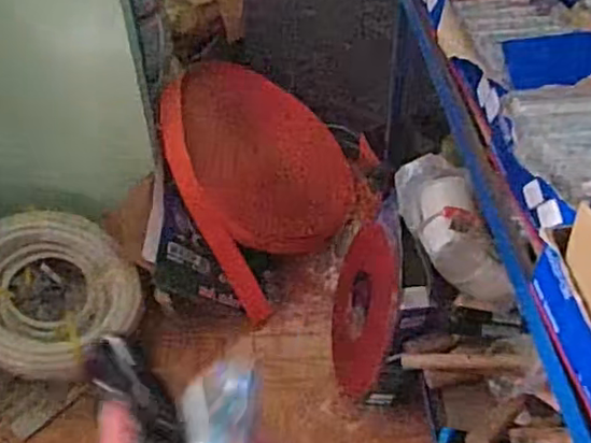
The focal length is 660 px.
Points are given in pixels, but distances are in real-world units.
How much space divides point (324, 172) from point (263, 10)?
1.876 ft

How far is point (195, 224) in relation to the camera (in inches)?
61.55

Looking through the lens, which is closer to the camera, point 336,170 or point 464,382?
point 464,382

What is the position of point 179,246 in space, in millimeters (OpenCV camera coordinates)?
(-267, 58, 1498)

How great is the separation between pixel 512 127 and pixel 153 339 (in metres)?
0.96

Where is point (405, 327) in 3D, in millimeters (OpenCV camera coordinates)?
(202, 197, 1252)

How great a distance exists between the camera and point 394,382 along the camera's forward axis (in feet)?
4.23

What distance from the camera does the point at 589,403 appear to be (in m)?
0.60

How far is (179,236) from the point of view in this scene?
1.51 meters

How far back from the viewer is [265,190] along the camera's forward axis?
1638mm

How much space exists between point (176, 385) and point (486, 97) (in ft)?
2.94

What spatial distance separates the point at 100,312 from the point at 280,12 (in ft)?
3.37

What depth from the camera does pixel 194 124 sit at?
1.60 meters

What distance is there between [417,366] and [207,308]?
20.26 inches

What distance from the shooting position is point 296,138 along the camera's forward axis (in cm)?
174.8

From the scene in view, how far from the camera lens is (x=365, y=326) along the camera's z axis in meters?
1.41

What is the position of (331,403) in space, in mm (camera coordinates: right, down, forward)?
(74, 387, 1412)

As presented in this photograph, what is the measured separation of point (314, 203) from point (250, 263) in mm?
228

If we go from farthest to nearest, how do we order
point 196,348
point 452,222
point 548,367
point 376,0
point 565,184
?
point 376,0 > point 196,348 > point 452,222 > point 565,184 > point 548,367

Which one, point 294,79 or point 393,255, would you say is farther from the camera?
point 294,79

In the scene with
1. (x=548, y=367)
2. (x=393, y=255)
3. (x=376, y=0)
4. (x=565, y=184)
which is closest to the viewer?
(x=548, y=367)

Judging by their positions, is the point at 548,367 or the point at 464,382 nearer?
the point at 548,367

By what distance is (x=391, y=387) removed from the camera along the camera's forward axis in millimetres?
1292
